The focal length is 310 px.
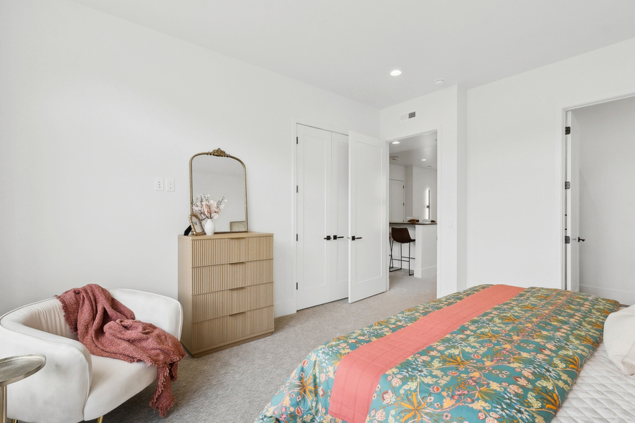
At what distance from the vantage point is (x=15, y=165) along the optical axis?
2091mm

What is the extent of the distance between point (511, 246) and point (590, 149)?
207 centimetres

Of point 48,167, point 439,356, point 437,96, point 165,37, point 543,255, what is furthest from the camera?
point 437,96

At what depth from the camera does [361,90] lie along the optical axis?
12.8ft

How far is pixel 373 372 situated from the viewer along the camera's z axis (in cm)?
110

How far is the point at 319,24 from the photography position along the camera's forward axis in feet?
8.35

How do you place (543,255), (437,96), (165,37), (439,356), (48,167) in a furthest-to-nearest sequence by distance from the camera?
(437,96) > (543,255) > (165,37) > (48,167) > (439,356)

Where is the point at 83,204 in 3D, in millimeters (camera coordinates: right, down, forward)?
(-1730, -50, 2322)

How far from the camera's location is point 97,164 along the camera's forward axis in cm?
238

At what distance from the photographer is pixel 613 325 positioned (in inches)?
49.2

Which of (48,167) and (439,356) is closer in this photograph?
(439,356)

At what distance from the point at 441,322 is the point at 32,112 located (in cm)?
290

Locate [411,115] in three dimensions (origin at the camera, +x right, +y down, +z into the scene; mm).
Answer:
(1260, -1293, 4173)

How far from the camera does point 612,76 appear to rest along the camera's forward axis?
2.81m

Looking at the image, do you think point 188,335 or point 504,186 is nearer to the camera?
point 188,335

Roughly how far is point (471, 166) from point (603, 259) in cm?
224

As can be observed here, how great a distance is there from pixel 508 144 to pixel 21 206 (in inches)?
174

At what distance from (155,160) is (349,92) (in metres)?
2.45

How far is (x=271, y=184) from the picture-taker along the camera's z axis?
11.2 feet

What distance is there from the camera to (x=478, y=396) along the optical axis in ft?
3.03

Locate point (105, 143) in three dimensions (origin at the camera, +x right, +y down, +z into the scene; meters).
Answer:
(-1.63, -0.53, 2.42)

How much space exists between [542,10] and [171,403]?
361 cm

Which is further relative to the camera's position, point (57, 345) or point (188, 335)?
point (188, 335)
